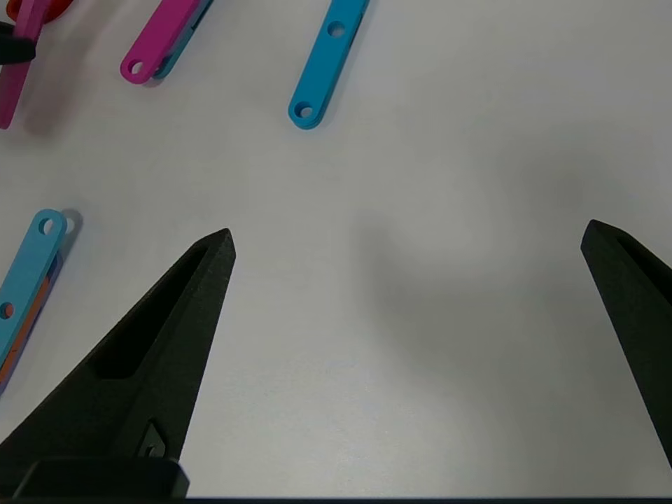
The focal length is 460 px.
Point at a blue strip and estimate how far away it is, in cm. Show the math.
Pixel: (340, 25)
Opposite edges: (310, 54), (342, 67)
Size in the image = sqrt((342 - 310)^2 + (67 - 54)^2) = 35 px
Actual size ≈ 2.0 cm
Depth = focal length * actual size / size in the image = 460 * 2.0 / 35 = 26.3 cm
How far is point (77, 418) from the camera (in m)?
0.071
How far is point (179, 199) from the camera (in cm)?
25.3
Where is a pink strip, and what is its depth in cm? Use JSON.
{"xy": [163, 29], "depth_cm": 26.0}
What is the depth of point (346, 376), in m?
0.221
